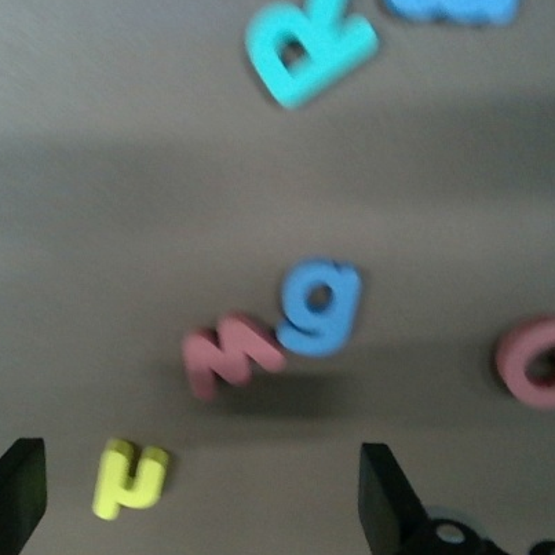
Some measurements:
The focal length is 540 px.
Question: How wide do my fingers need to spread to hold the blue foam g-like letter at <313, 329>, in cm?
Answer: Something like 2.5 centimeters.

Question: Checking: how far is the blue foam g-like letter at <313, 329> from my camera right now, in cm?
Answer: It's roughly 18.6 centimeters from the lens.

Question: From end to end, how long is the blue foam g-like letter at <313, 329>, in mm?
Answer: I'd put the blue foam g-like letter at <313, 329> at 35 millimeters.

